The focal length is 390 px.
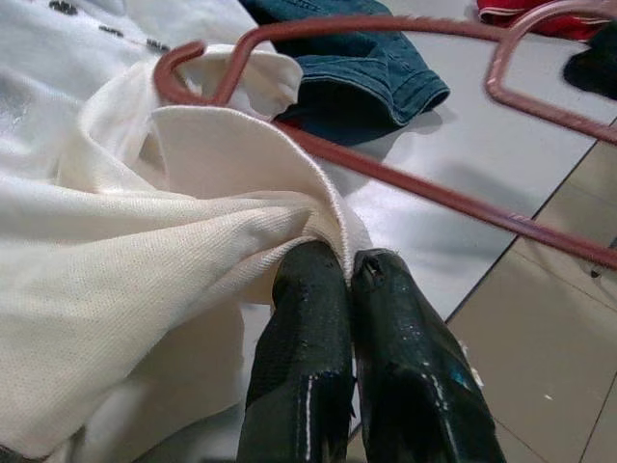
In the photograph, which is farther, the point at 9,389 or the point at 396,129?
the point at 396,129

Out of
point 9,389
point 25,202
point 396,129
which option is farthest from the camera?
point 396,129

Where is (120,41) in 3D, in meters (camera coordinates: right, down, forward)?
(-0.093, -0.091, 0.186)

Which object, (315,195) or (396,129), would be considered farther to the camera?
(396,129)

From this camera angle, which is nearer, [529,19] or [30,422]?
[30,422]

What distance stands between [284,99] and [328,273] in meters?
0.204

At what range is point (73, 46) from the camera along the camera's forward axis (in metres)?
0.173

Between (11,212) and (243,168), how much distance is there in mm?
66

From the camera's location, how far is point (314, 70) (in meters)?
0.278

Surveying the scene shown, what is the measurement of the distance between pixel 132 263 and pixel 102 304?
0.033 feet

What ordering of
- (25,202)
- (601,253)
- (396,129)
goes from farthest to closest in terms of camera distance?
(396,129), (601,253), (25,202)

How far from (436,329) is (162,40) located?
0.206 metres

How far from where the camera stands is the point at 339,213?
90 mm

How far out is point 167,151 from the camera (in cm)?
13.4

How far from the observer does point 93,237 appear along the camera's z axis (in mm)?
106

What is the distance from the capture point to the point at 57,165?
15.7cm

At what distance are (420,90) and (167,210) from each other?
312mm

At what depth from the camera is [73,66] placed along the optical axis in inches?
6.70

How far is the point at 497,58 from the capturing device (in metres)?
0.181

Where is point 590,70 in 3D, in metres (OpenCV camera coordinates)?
(0.127, -0.074, 0.179)

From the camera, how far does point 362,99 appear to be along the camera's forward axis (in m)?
0.322

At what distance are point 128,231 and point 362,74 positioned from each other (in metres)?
0.233

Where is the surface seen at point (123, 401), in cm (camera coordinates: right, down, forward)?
(-7.1, 6.3, 14.4)
